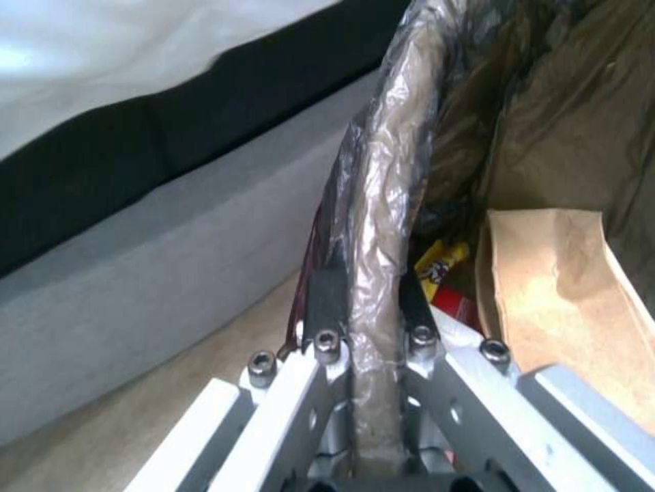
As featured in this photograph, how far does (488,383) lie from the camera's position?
0.080 meters

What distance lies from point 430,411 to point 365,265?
0.037 m

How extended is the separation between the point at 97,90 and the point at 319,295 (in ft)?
0.606

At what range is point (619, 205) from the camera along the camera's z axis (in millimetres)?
225

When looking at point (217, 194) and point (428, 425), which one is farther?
point (217, 194)

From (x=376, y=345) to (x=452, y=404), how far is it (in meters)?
0.024

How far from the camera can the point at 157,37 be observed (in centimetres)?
19.9

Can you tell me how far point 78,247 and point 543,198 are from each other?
397 millimetres

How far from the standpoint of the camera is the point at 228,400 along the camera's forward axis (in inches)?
3.39

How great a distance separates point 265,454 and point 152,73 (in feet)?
0.698

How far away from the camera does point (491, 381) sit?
0.080 meters

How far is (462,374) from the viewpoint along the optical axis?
8.3 centimetres

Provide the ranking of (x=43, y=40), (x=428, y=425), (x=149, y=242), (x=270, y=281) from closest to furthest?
(x=428, y=425) → (x=43, y=40) → (x=149, y=242) → (x=270, y=281)

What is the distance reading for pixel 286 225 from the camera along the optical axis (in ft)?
1.413

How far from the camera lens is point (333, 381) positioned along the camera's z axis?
96 mm

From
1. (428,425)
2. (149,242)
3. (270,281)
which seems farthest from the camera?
(270,281)

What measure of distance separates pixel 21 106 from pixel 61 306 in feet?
0.590

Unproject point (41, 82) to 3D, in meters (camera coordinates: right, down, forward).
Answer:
(-0.154, -0.068, 0.178)

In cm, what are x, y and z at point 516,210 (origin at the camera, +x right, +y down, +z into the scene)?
(14.2, -2.2, 24.7)

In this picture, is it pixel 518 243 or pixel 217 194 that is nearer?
pixel 518 243

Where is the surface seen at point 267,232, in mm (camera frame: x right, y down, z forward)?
(-74, -16, 415)

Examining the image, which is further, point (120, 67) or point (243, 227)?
point (243, 227)

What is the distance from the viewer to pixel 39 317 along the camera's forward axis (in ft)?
1.001
